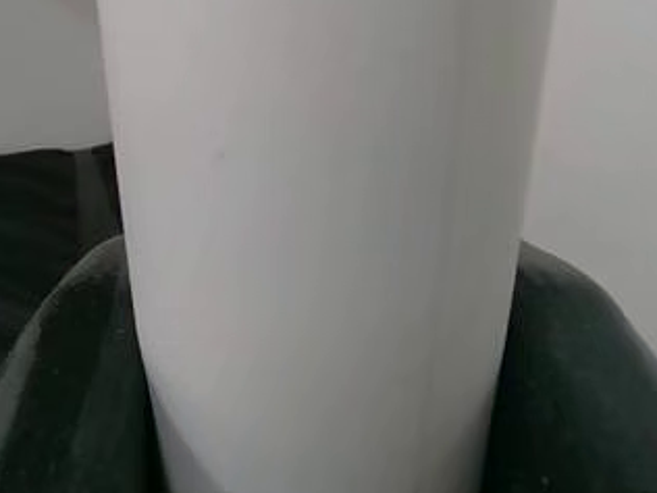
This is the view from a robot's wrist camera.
1. Next, the distance between the leg at (329, 215) and the point at (125, 302). Answer in centimetres. Roughly is fine.
2
2. Along the viewing direction, how far away is the point at (238, 481)? Answer in centimetres. Roughly is fine.
7
3. How far is the leg at (329, 215) from where the picture was taken? Answer in centimetres. Roughly is fine.
6
4. Tell me the distance from the camera to the point at (235, 464). Answer in centimetres. Roughly is fine.
7
5. What's the camera depth reading for the point at (552, 421)? Answer in centimetres. Roughly is fine.
6
6. What's the distance from my viewpoint to the point at (456, 340)? Answer in centimetres. Roughly is fine.
6
7. Distance of the point at (125, 302) from the lens? Answer in centimetres. Roughly is fine.
7
